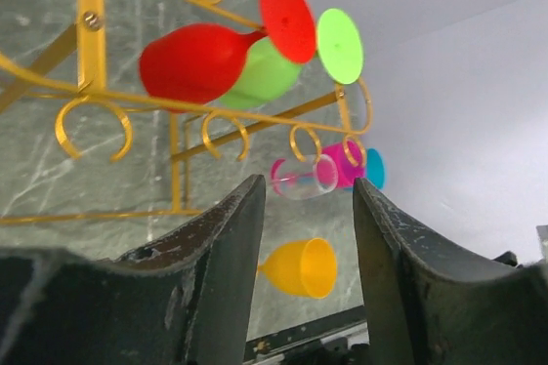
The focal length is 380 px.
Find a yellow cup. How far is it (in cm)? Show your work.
Position in the image: (300, 267)
Edge pixels: (297, 241), (297, 295)
Size in pixels = 295 - 241 = 54 px
True size: about 7.2 cm
Depth = focal length * true size / size in pixels = 380 * 7.2 / 54 = 50.7 cm
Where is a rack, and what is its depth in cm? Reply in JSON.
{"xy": [83, 37], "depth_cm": 18.4}
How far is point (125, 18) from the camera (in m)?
0.570
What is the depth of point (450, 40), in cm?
98.8
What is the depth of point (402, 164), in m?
1.005
